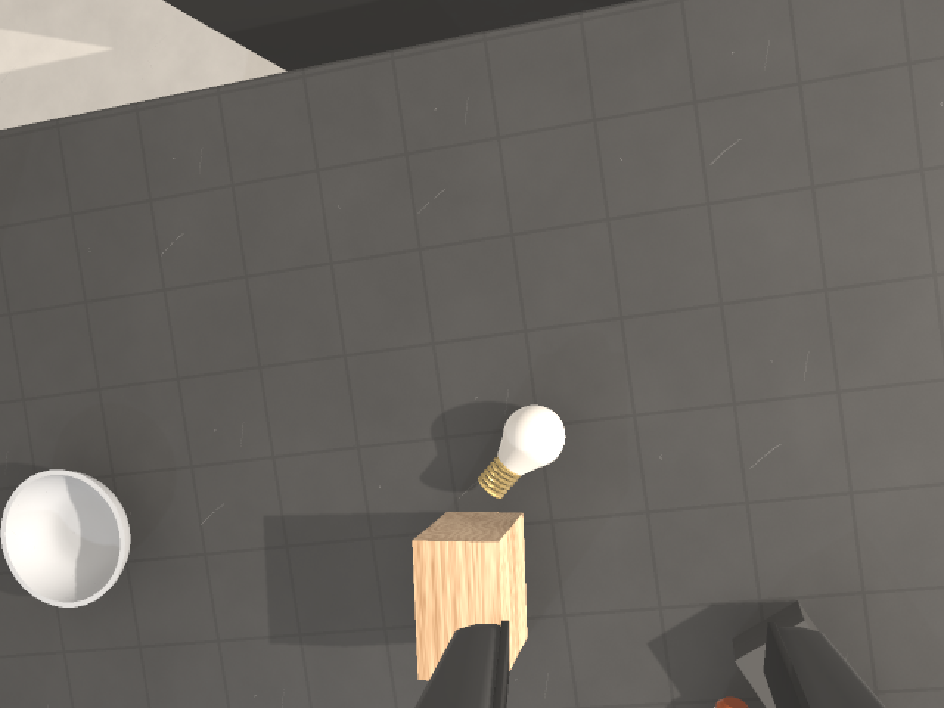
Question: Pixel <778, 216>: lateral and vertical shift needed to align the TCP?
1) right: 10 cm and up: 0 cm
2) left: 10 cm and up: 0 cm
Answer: 1

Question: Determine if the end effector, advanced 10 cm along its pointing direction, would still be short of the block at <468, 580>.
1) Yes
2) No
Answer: 1

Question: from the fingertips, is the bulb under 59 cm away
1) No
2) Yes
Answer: 2

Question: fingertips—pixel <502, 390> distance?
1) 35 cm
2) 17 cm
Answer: 1

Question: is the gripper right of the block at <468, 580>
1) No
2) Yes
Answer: 2

